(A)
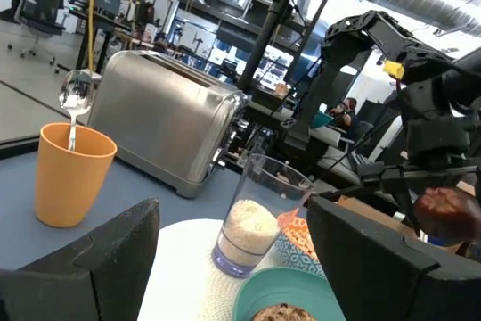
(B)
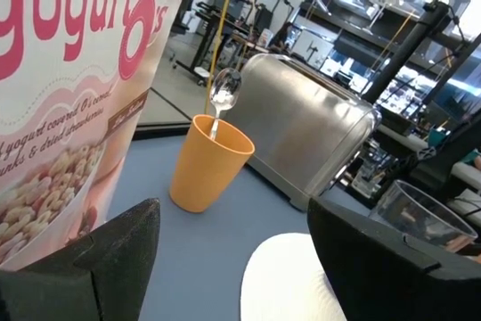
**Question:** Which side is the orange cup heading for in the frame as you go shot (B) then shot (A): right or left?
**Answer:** left

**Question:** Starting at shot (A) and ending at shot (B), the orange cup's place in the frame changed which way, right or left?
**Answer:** right

